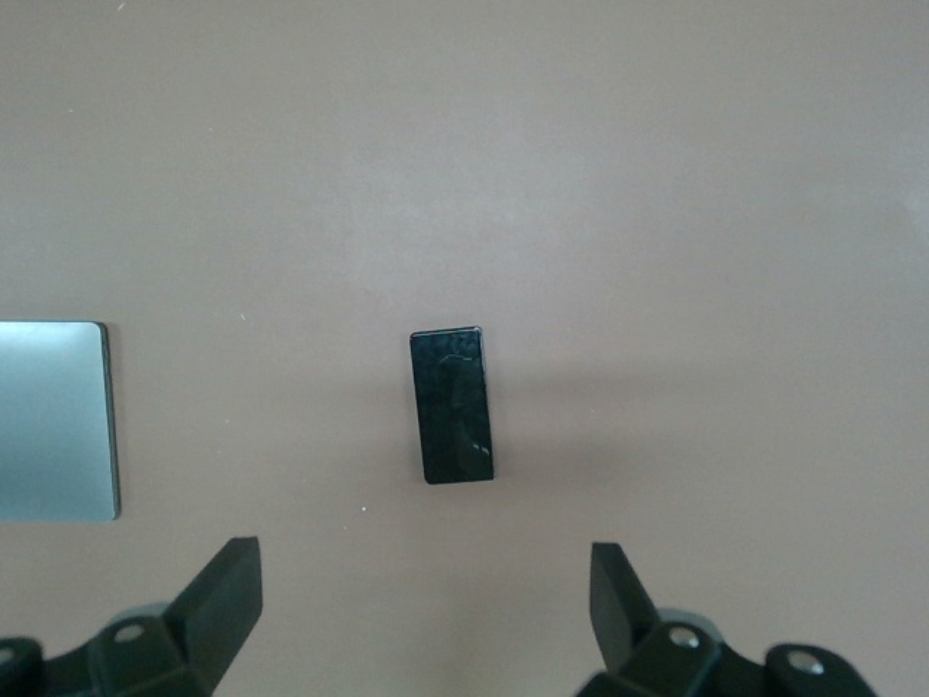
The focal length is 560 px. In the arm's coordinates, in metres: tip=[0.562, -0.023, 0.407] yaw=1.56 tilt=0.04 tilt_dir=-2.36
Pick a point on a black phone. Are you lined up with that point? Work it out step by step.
Black phone: pixel (450, 381)
Going straight down, the gripper lands at: (465, 375)
Gap right in the picture ≈ -0.015 m
Gap up in the picture ≈ -0.005 m
Picture right, in the arm's axes = (cos(yaw), sin(yaw)) = (cos(1.56), sin(1.56)) = (0.011, 1.000)
Picture up, in the arm's axes = (-sin(yaw), cos(yaw)) = (-1.000, 0.011)
Move = gap right · picture right + gap up · picture up = -0.015 · (0.011, 1.000) + (-0.005) · (-1.000, 0.011) = (0.005, -0.015) m
Goal = tip + move = (0.562, -0.023) + (0.005, -0.015) = (0.567, -0.038) m
Length of the move = √(0.005² + (-0.015)²) = 0.016 m
Lined up (within 0.02 m)? 0.016 < 0.02, so yes
